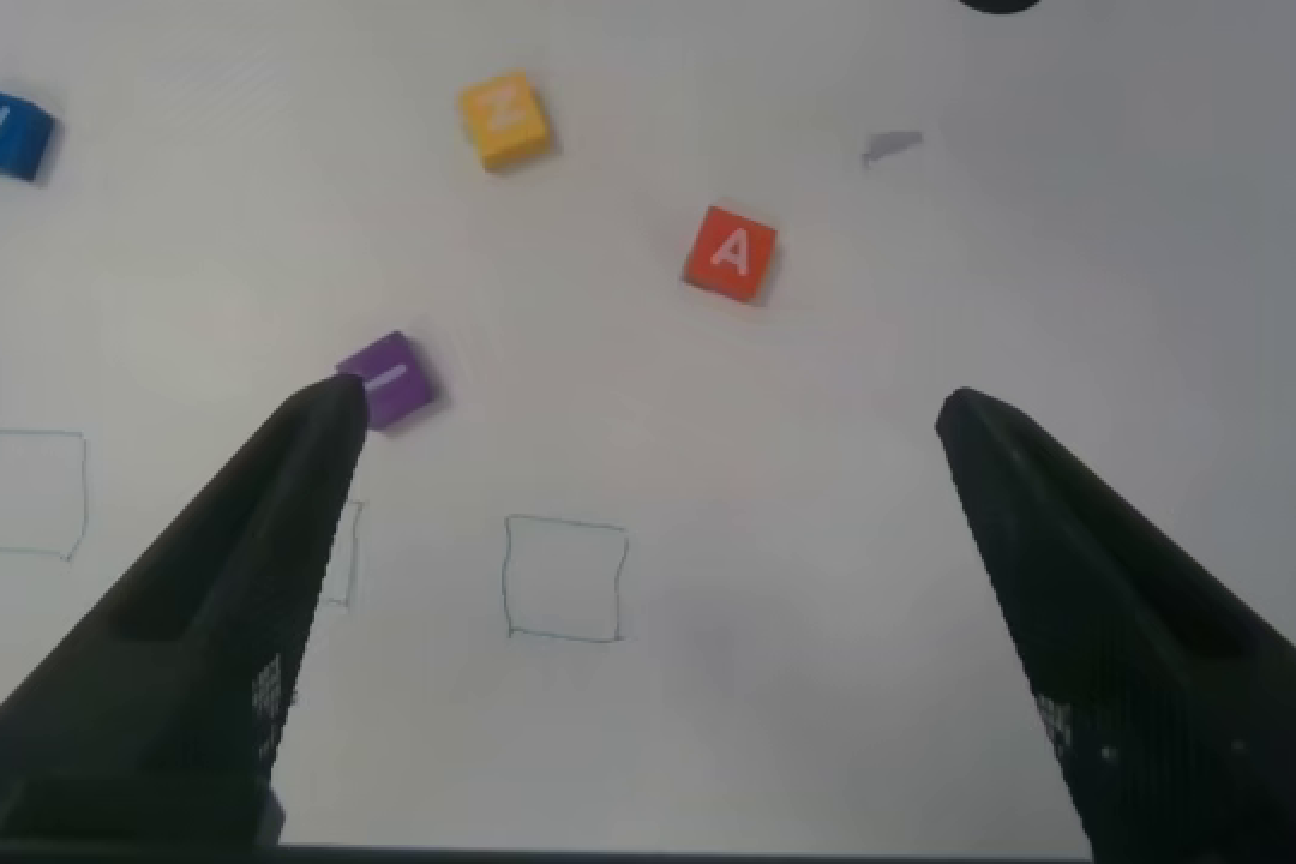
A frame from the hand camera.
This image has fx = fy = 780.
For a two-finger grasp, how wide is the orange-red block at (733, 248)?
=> That'd be about 3.0 cm.
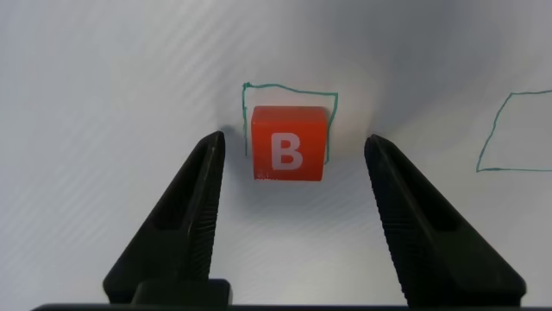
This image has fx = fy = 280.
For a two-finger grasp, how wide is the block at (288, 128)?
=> That'd be about 3.0 cm.
